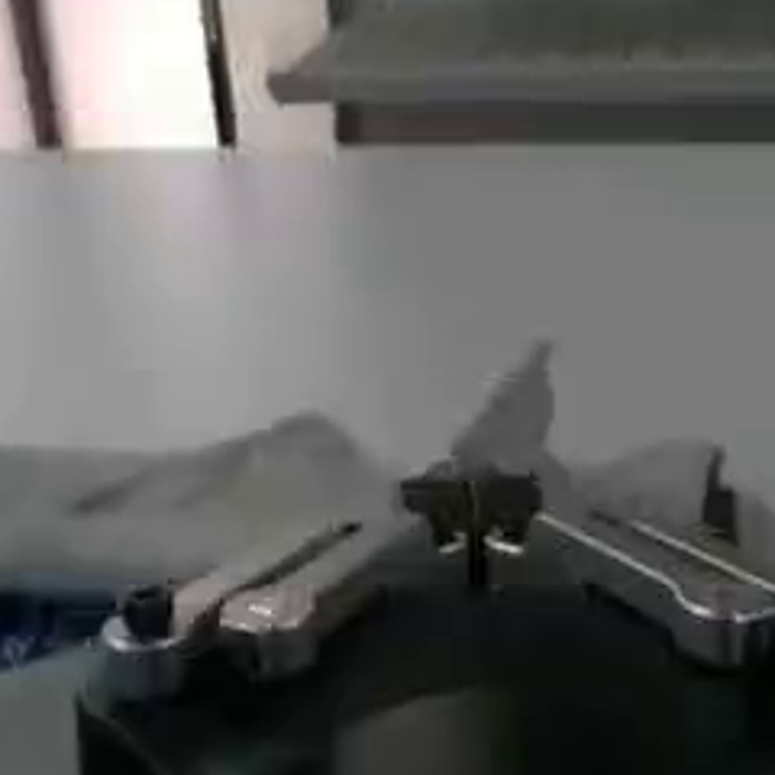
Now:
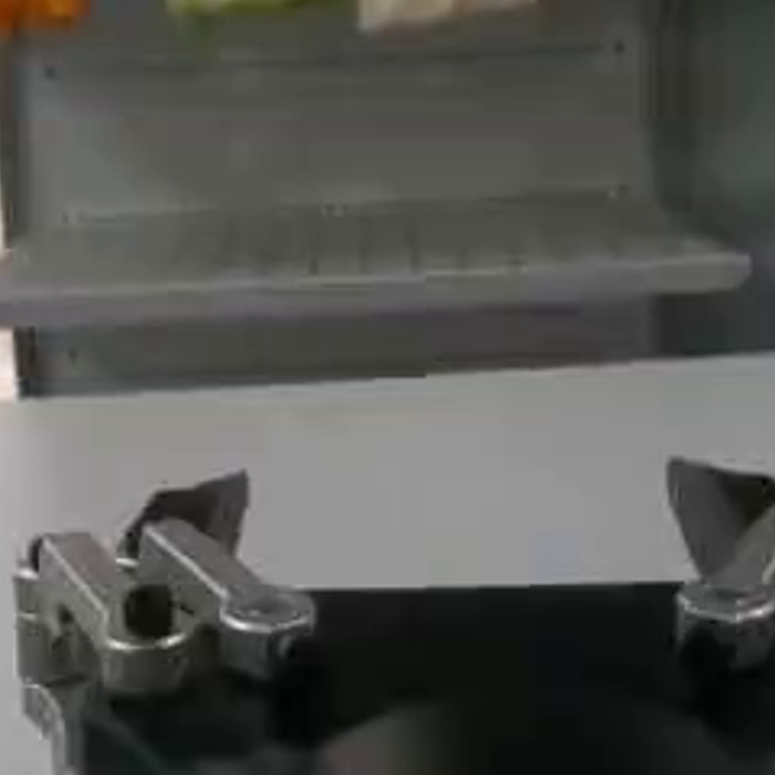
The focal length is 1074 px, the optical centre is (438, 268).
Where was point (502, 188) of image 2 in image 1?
out of view
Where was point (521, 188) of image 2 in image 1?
out of view
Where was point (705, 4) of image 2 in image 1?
out of view
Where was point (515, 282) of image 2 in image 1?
out of view
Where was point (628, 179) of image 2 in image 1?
out of view
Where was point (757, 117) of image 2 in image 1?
out of view
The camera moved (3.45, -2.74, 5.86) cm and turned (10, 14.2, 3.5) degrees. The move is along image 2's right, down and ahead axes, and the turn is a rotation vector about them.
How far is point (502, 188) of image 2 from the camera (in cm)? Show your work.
Same point in image 1: out of view, so can't triangulate
Depth by eye ≈ 151.4 cm
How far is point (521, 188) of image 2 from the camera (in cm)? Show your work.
Same point in image 1: out of view, so can't triangulate
Depth by eye ≈ 151.4 cm
